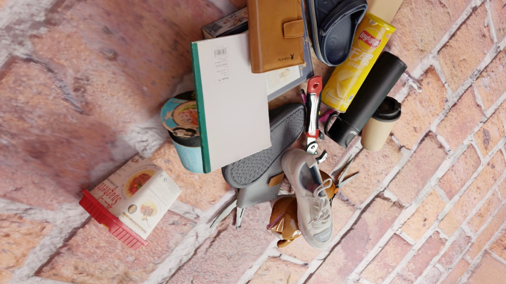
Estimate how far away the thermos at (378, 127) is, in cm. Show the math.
Opposite edges: (394, 98), (366, 149)
Physical size across the line of sight ≈ 14.7 cm
Apparent size = √((394 - 366)² + (149 - 98)²) = 58 px
Focal length ≈ 450 px
Depth = focal length · physical size / apparent size = 450 · 14.7 / 58 = 114.1 cm
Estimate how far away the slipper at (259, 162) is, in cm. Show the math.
Opposite edges: (302, 104), (227, 183)
Physical size across the line of sight ≈ 21.6 cm
Apparent size = √((302 - 227)² + (183 - 104)²) = 109 px
Depth = focal length · physical size / apparent size = 450 · 21.6 / 109 = 89.2 cm
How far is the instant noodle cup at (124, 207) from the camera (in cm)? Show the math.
Opposite edges: (82, 190), (146, 245)
Physical size across the line of sight ≈ 14.3 cm
Apparent size = √((146 - 82)² + (245 - 190)²) = 84 px
Depth = focal length · physical size / apparent size = 450 · 14.3 / 84 = 76.6 cm
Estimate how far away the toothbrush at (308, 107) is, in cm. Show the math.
Opposite edges: (301, 89), (308, 136)
Physical size across the line of sight ≈ 10.5 cm
Apparent size = √((308 - 301)² + (136 - 89)²) = 48 px
Depth = focal length · physical size / apparent size = 450 · 10.5 / 48 = 98.4 cm
